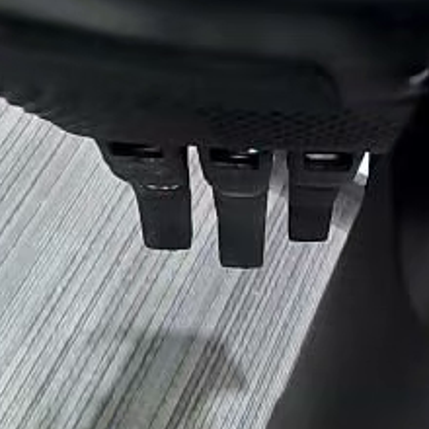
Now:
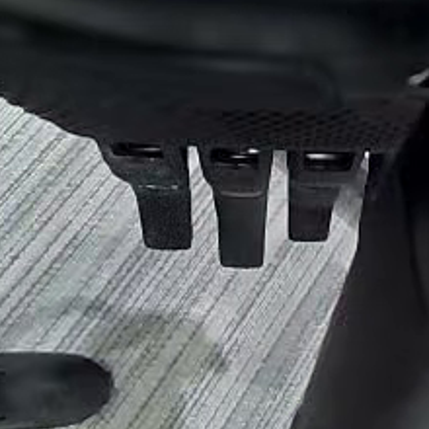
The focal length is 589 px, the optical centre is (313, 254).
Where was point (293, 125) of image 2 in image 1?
on the gripper
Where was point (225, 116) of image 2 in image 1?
on the gripper
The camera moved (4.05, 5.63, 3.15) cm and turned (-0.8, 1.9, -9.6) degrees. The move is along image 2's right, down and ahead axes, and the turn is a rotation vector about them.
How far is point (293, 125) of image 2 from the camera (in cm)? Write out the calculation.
Match in image 1: it moves with the camera, so can't triangulate
Estimated depth ≈ 8.1 cm
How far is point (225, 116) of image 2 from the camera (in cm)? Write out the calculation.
Match in image 1: it moves with the camera, so can't triangulate
Estimated depth ≈ 7.7 cm
